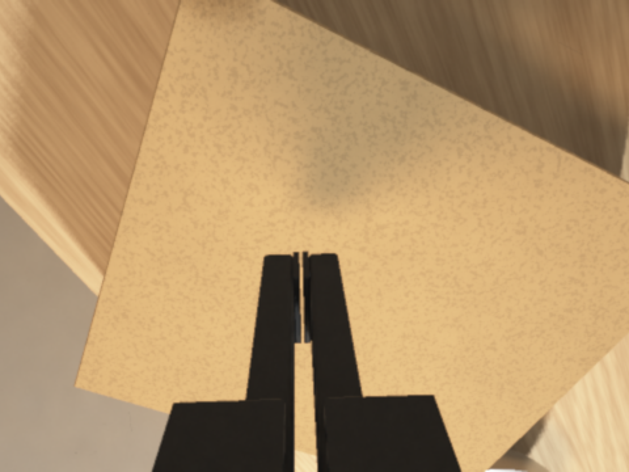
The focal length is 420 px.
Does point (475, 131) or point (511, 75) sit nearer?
point (475, 131)

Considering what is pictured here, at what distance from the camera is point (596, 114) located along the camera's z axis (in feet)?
0.741

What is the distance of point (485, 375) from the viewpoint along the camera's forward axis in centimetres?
21.6

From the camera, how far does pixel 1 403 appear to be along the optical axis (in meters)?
0.521

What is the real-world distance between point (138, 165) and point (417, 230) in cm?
11.5

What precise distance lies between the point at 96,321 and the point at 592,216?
22.4 cm

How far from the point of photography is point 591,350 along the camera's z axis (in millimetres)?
209

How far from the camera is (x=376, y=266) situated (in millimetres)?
184

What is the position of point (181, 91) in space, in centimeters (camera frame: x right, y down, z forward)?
(-4.7, -5.2, 14.8)

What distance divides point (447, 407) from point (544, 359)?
0.180ft

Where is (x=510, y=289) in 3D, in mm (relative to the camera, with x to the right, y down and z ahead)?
(89, 24, 191)

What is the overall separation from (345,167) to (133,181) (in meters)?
0.084

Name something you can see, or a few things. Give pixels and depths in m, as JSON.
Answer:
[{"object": "box", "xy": [409, 214], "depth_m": 0.173}]

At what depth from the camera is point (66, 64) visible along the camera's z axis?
208 millimetres

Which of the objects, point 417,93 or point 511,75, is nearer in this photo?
point 417,93

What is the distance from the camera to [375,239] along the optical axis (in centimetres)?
17.8

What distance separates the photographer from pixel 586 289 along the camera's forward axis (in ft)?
0.629
